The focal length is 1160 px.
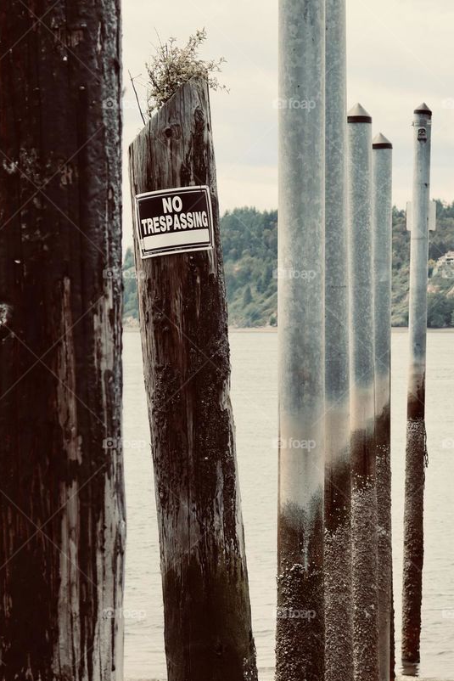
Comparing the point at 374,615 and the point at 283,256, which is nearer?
the point at 283,256

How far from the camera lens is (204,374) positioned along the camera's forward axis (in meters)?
4.29

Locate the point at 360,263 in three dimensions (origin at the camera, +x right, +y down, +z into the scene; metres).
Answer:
(1.04, -0.60, 9.06)

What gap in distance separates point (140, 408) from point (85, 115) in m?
74.4

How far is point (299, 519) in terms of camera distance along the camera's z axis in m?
5.95

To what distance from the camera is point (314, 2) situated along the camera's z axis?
6034 mm

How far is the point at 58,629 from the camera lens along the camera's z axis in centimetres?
261

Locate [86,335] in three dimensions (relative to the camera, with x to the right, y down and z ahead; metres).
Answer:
(-0.32, -0.01, 2.66)

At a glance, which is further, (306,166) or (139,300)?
(306,166)

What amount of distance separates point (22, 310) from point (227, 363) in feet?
5.96

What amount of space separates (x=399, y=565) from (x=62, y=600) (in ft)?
74.2

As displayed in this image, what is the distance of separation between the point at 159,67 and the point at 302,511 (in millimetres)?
2496

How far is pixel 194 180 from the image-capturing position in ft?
14.1

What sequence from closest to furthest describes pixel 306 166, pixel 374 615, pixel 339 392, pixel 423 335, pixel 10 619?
pixel 10 619 < pixel 306 166 < pixel 339 392 < pixel 374 615 < pixel 423 335

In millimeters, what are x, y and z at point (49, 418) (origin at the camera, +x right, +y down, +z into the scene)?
(-403, 176, 2623)

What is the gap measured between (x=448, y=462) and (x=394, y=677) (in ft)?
127

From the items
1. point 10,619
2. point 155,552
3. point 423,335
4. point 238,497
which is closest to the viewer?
point 10,619

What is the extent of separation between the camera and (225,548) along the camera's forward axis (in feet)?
14.0

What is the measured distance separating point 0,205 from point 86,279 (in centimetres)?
26

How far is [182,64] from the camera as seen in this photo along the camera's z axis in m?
4.48

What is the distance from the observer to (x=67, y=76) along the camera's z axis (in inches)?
105

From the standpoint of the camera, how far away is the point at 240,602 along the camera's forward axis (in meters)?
4.32

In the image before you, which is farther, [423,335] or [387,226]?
[423,335]
